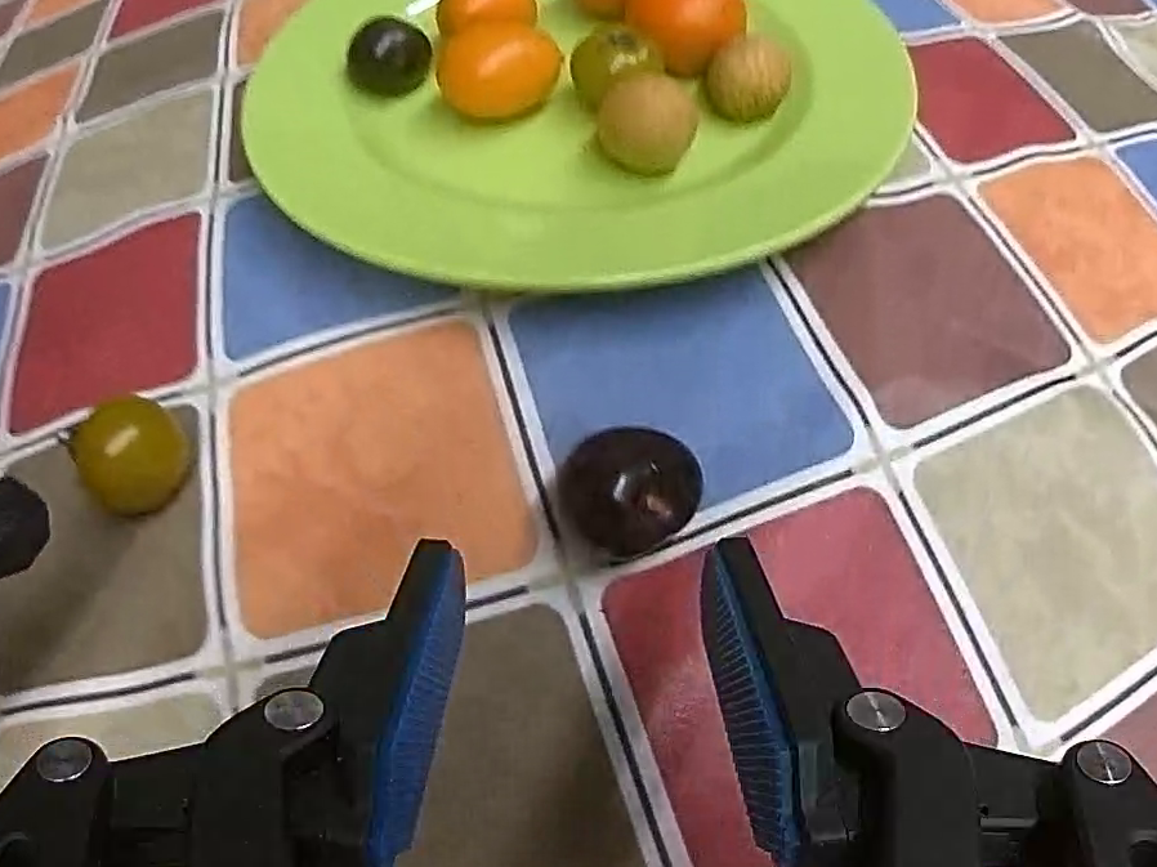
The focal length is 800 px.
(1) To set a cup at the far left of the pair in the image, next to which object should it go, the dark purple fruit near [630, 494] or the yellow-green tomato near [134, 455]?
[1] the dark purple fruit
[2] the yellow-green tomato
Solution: 2
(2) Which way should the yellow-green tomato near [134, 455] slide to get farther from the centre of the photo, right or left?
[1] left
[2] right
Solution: 1
